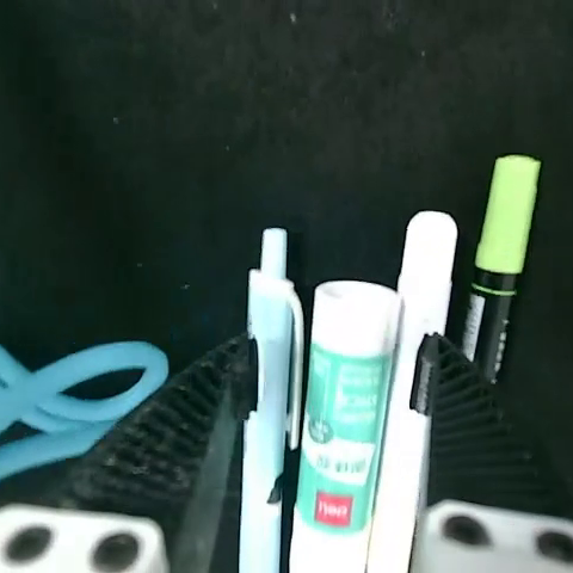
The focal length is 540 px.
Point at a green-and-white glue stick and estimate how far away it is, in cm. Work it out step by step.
Pixel: (346, 406)
Opposite edges: (305, 425), (383, 432)
Size in the image = sqrt((383 - 305)**2 + (432 - 425)**2) = 78 px
Real size ~ 1.9 cm
Depth = focal length * real size / size in the image = 540 * 1.9 / 78 = 13.2 cm
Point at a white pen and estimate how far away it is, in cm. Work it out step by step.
Pixel: (269, 382)
Opposite edges: (254, 400), (300, 401)
Size in the image = sqrt((300 - 254)**2 + (401 - 400)**2) = 46 px
Real size ~ 1.2 cm
Depth = focal length * real size / size in the image = 540 * 1.2 / 46 = 14.1 cm
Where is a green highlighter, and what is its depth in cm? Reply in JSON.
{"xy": [504, 251], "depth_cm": 13.2}
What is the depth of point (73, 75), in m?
0.130
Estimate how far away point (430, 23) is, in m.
0.126
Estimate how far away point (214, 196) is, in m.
0.136
